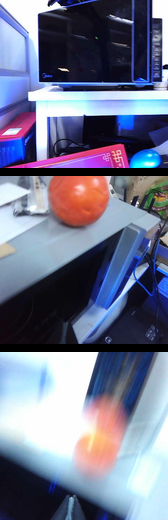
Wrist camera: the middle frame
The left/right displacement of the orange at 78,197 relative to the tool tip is 0.6 cm to the right.
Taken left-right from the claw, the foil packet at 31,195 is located 7.1 cm to the left.
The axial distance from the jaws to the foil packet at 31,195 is 20.3 cm.
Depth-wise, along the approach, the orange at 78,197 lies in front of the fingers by 11.8 cm.
